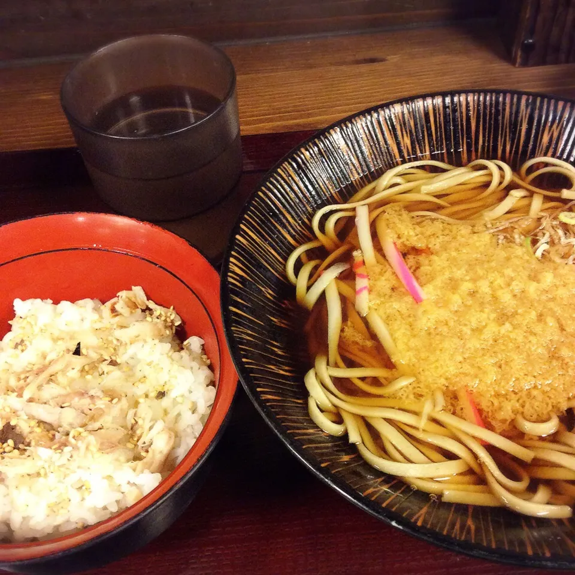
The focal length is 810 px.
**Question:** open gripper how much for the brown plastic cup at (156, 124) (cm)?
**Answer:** Approximately 7.4 centimetres.

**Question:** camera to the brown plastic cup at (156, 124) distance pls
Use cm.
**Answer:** Approximately 36.0 centimetres.

